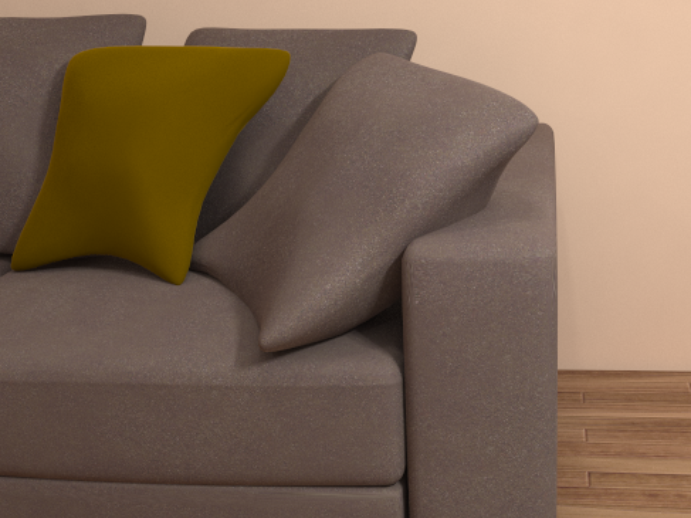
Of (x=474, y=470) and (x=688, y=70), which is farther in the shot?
(x=688, y=70)

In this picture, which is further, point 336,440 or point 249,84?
point 249,84

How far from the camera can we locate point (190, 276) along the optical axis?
106 inches

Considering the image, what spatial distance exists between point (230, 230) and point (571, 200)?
127 cm

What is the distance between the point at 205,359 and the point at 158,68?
0.82 meters

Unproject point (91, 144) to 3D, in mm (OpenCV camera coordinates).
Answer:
(-560, -253, 2750)

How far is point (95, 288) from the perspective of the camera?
2671 millimetres

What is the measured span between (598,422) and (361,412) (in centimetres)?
125

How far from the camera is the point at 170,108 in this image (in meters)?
2.69

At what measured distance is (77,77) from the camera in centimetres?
288

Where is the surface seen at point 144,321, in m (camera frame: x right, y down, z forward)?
(-0.40, 0.12, 2.46)

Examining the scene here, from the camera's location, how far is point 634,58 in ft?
11.3

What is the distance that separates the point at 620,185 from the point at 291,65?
3.61ft

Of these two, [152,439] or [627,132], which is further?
[627,132]

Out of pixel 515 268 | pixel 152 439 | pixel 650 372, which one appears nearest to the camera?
pixel 515 268

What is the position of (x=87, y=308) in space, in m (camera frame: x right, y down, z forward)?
(-0.53, 0.10, 2.54)

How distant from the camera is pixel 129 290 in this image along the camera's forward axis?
2634mm

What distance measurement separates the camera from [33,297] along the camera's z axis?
2662 mm

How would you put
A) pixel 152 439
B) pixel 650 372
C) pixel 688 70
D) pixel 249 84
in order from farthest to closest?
1. pixel 650 372
2. pixel 688 70
3. pixel 249 84
4. pixel 152 439

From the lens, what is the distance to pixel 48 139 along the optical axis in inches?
119

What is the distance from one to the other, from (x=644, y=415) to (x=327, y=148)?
1376 millimetres

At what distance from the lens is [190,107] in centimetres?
269

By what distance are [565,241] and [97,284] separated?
4.79 ft
